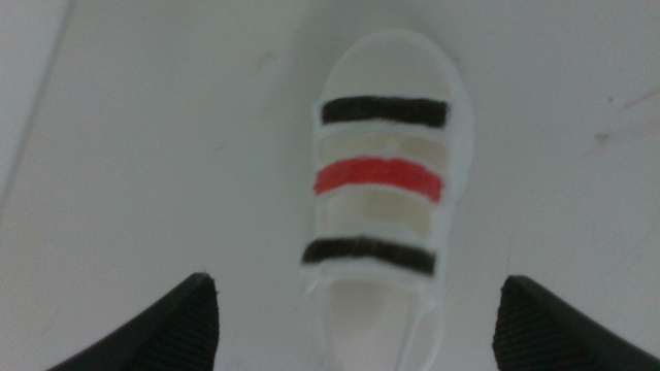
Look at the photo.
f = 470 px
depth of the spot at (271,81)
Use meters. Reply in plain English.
The depth is 0.197 m.

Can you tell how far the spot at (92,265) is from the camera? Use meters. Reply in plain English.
Roughly 0.236 m from the viewpoint.

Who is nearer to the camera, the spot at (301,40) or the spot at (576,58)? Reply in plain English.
It looks like the spot at (576,58) is nearer.

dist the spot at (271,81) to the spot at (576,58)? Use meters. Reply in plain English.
Estimated: 0.116 m.

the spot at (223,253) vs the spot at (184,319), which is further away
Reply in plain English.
The spot at (223,253), by depth.

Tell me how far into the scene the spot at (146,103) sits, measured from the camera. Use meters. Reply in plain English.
Roughly 0.215 m from the viewpoint.

